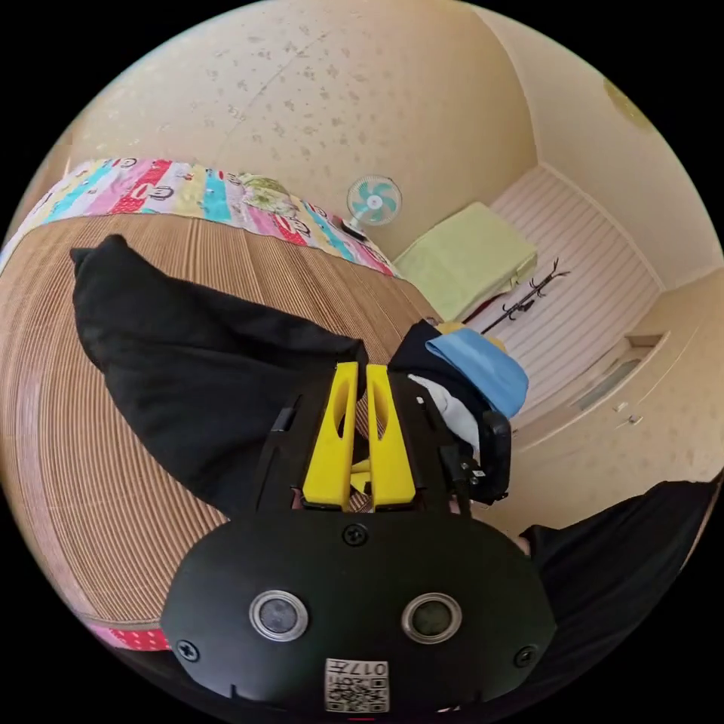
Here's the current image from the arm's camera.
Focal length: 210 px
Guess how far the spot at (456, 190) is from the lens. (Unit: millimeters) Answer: 1547 mm
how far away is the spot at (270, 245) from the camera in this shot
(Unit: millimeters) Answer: 583 mm
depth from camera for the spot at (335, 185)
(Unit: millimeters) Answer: 1145 mm
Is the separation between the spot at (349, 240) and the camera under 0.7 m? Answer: Nope
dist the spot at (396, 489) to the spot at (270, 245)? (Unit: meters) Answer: 0.751 m
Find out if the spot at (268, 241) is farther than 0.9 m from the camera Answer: Nope
